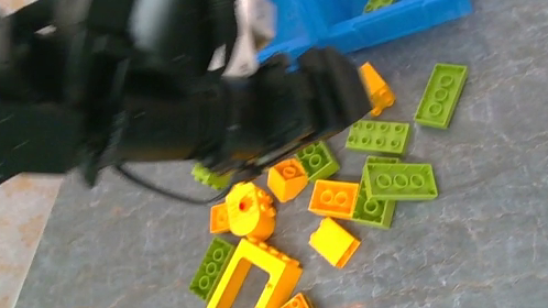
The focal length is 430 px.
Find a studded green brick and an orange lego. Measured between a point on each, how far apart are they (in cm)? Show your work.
Studded green brick: at (216, 259), depth ≈ 46.2 cm
Orange lego: at (333, 199), depth ≈ 42.1 cm
Difference across the image ≈ 14.2 cm
Depth difference = 46.2 − 42.1 = 4.1 cm
Total distance = √(difference across the image² + depth difference²) = √(14.2² + 4.1²) = 14.8 cm
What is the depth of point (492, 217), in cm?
36.0
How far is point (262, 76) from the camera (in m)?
0.292
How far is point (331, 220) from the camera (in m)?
0.417
